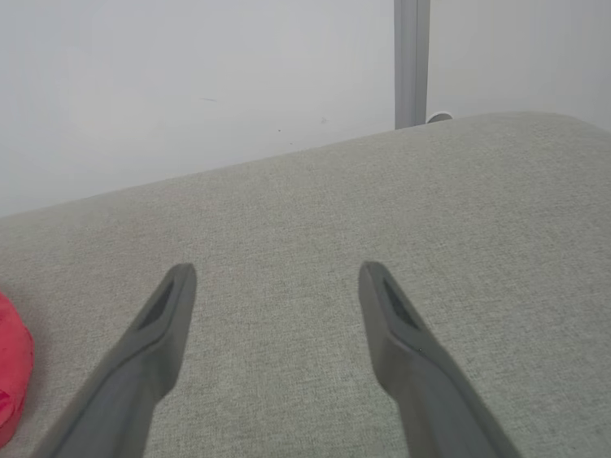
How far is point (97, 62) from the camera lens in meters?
0.471

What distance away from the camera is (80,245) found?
12.76 inches

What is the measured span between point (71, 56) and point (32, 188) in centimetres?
20.1

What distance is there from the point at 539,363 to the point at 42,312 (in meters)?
0.302

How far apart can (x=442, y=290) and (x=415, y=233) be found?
51 millimetres

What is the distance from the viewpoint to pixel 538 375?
0.660 feet

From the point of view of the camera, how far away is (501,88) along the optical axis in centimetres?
67.4

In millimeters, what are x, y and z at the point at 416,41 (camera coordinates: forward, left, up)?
(603, -167, 282)

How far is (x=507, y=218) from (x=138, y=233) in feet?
0.913

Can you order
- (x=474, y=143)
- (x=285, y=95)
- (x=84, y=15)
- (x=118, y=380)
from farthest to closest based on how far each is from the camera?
1. (x=285, y=95)
2. (x=84, y=15)
3. (x=474, y=143)
4. (x=118, y=380)

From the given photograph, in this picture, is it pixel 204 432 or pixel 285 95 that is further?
pixel 285 95

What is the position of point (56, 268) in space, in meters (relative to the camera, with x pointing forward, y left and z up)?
(0.305, 0.198, -0.032)

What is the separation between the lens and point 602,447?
17.7 cm

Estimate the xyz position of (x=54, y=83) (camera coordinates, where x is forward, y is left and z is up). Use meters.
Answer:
(0.472, 0.318, 0.185)

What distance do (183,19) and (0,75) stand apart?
0.787ft

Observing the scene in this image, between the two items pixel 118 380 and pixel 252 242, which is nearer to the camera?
pixel 118 380

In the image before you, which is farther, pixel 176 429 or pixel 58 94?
pixel 58 94

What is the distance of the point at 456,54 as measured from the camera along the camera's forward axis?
2.058 feet

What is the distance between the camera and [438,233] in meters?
0.280

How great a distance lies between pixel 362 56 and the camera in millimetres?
541

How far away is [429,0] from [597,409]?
0.563 metres

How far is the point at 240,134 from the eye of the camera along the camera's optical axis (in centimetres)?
56.3

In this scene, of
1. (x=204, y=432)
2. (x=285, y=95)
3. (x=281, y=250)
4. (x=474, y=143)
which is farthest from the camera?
(x=285, y=95)
